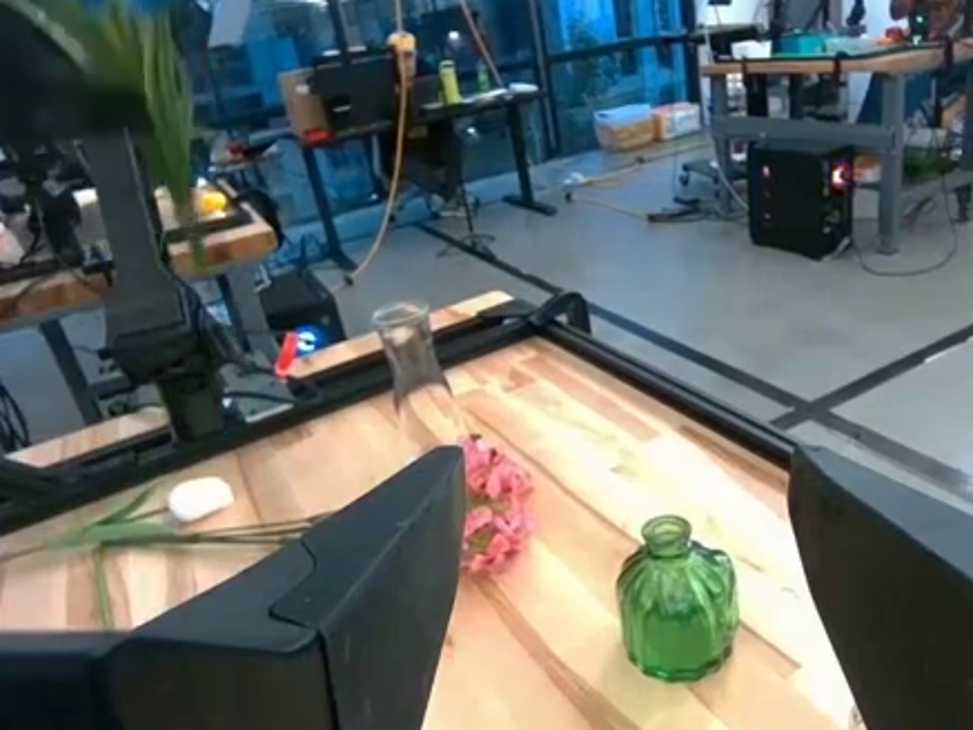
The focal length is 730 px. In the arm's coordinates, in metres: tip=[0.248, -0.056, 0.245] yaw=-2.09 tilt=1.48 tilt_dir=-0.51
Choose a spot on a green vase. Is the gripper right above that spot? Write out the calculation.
Green vase: pixel (677, 575)
Spot straight below the gripper: below the picture
Gap right in the picture ≈ 0.017 m
Gap up in the picture ≈ 0.200 m
Picture right, in the arm's axes = (cos(yaw), sin(yaw)) = (cos(-2.09), sin(-2.09)) = (-0.496, -0.868)
Picture up, in the arm's axes = (-sin(yaw), cos(yaw)) = (0.868, -0.496)
Move = gap right × picture right + gap up × picture up = 0.017 × (-0.496, -0.868) + 0.200 × (0.868, -0.496) = (0.165, -0.114) m
New position = tip + move = (0.248, -0.056) + (0.165, -0.114) = (0.413, -0.170) m
Length of the move = √(0.165² + (-0.114)²) = 0.201 m
Lined up (within 0.02 m)? 0.201 ≥ 0.02, so no
